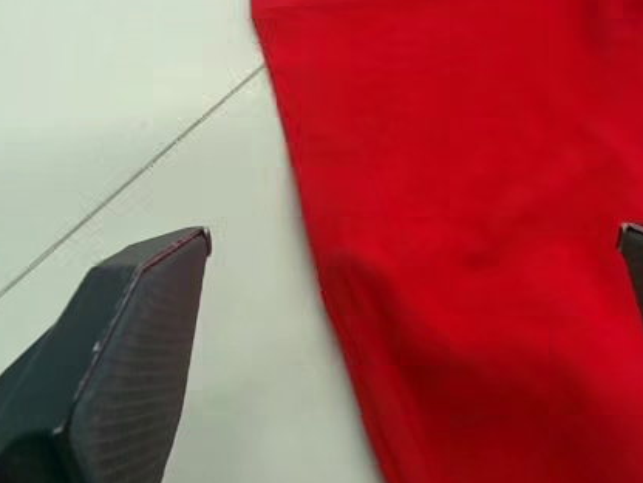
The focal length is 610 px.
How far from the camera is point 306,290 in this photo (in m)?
0.149

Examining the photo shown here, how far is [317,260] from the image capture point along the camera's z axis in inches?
6.02

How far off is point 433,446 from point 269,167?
83 millimetres

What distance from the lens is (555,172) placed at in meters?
0.155

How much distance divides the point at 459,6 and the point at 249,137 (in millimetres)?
81

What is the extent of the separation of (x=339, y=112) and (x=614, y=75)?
8.1 centimetres

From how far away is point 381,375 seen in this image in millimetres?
138

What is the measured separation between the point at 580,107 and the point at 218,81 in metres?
0.108

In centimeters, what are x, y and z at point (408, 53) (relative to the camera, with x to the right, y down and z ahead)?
(2.7, -5.8, 18.4)

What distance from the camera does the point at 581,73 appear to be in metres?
0.172

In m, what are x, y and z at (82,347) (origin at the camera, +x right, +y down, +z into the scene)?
(-0.024, 0.011, 0.065)

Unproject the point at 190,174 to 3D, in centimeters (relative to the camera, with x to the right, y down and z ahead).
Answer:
(-3.7, -1.9, 17.3)

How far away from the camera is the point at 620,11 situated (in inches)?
7.11

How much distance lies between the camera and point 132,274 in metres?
0.074

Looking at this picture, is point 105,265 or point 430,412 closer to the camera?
point 105,265

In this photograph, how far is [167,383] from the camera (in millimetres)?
80

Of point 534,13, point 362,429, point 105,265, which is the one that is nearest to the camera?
point 105,265

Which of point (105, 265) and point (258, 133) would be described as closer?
point (105, 265)

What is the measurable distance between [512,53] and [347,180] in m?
0.067

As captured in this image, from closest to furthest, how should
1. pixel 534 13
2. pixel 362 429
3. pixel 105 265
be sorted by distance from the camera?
pixel 105 265 → pixel 362 429 → pixel 534 13

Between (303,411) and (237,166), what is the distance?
71mm

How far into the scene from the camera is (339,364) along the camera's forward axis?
139mm

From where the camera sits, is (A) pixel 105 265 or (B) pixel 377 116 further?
(B) pixel 377 116
